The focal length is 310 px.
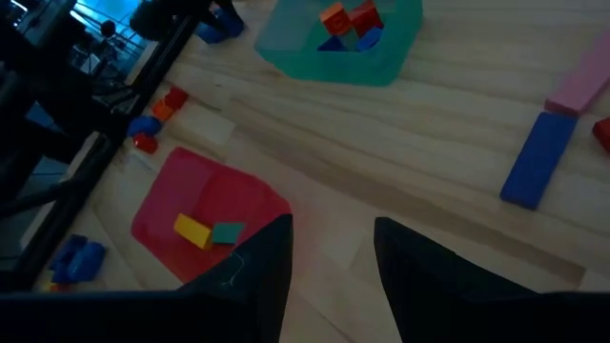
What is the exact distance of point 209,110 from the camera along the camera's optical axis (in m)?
0.523

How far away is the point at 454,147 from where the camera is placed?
28.7 centimetres

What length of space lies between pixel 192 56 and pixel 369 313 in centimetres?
59.4

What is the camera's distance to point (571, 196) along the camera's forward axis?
0.228m

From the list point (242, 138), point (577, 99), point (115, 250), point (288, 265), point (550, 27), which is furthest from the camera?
point (115, 250)

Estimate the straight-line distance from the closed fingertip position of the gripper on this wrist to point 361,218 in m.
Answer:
0.205

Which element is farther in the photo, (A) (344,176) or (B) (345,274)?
(A) (344,176)

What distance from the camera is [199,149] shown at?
49.4cm

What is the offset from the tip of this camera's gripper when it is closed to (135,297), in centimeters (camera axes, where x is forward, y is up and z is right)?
(-7.4, 0.5, -3.0)

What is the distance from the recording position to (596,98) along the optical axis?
9.55 inches

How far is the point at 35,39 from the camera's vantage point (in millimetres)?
751

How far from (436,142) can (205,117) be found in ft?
1.236

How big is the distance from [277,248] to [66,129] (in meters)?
0.700

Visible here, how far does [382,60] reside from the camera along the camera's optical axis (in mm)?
314

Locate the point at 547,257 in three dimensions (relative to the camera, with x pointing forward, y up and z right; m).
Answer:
(0.222, -0.061, 0.173)

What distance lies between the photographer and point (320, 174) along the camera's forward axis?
354 millimetres

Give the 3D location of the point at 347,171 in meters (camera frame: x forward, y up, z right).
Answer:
(0.337, 0.002, 0.042)

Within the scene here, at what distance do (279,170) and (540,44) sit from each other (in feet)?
0.966

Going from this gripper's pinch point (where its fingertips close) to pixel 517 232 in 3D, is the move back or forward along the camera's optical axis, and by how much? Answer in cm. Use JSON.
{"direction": "forward", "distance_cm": 12.9}

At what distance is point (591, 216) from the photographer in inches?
8.60

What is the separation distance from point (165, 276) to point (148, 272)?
0.042m

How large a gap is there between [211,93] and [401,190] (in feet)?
1.275

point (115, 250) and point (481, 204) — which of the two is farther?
point (115, 250)

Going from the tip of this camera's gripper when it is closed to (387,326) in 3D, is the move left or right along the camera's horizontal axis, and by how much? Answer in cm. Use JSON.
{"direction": "right", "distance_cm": 5.6}

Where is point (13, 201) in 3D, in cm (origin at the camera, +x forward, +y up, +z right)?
(55.9, -5.0, -53.7)

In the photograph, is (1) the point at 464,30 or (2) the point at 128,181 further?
(2) the point at 128,181

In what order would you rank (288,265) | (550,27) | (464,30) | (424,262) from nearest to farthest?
(424,262)
(288,265)
(550,27)
(464,30)
